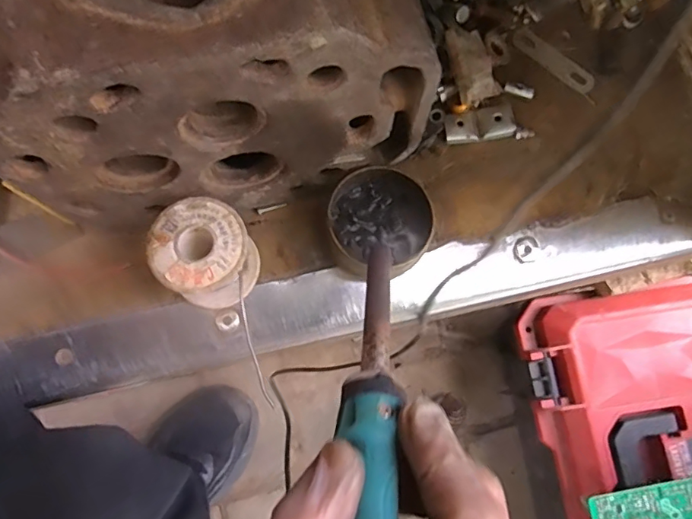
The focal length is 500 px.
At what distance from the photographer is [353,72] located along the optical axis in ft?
0.70

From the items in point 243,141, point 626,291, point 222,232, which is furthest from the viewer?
point 626,291

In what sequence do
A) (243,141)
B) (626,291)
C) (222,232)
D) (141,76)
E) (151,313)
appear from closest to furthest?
(141,76), (243,141), (222,232), (151,313), (626,291)

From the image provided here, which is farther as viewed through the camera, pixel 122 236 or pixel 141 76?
pixel 122 236

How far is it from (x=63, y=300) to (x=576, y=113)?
0.36 m

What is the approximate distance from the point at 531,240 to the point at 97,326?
11.31 inches

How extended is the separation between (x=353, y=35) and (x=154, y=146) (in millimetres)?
106

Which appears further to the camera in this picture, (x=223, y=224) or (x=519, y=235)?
(x=519, y=235)

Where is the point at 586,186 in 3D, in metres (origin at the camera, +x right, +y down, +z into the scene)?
(0.161, -0.049, 0.336)

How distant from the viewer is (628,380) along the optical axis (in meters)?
0.45

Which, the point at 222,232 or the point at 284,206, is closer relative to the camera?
the point at 222,232

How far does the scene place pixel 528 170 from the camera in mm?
341

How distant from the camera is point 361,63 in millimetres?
209

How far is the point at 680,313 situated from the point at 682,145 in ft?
0.62

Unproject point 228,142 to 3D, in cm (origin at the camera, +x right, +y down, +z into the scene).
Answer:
(-5.9, -5.8, 25.1)

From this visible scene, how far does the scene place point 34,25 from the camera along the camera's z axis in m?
0.19

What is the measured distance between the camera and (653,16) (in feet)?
1.13

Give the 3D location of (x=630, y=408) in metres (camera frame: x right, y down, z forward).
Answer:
(0.251, 0.131, 0.442)

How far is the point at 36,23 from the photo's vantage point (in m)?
0.19

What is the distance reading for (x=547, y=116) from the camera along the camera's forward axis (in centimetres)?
34.4

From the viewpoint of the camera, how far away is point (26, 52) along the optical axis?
0.601 ft

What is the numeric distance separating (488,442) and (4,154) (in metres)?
0.56

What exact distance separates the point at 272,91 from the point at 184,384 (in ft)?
1.62
